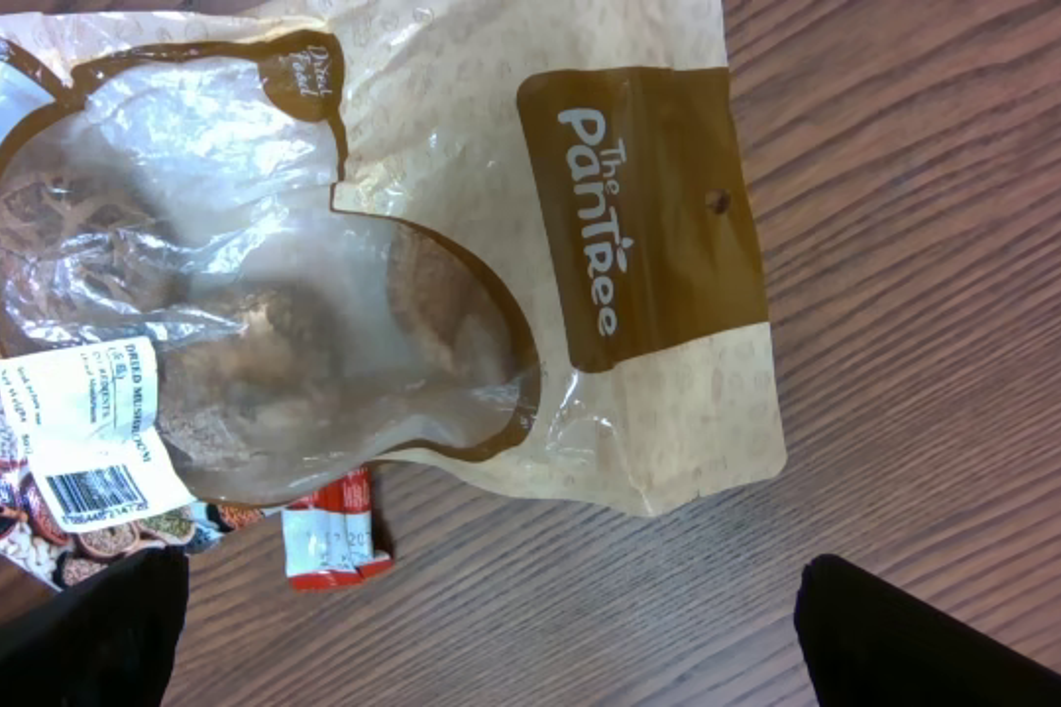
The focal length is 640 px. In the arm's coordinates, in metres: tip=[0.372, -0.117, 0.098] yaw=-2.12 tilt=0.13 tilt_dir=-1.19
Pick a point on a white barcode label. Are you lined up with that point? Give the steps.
White barcode label: at (79, 391)
Where the gripper would land: (475, 399)
Offset right in the image ~ -0.098 m
Offset up in the image ~ 0.003 m
Image right, in the arm's axes = (cos(yaw), sin(yaw)) = (cos(-2.12), sin(-2.12)) = (-0.522, -0.853)
Image up, in the arm's axes = (-sin(yaw), cos(yaw)) = (0.853, -0.522)
Move = offset right * image right + offset up * image up = -0.098 * (-0.522, -0.853) + 0.003 * (0.853, -0.522) = (0.054, 0.082) m
Goal = tip + move = (0.372, -0.117) + (0.054, 0.082) = (0.426, -0.035) m
Length of the move = sqrt(0.054**2 + 0.082**2) = 0.098 m
Lined up (within 0.02 m)? 0.098 >= 0.02, so no
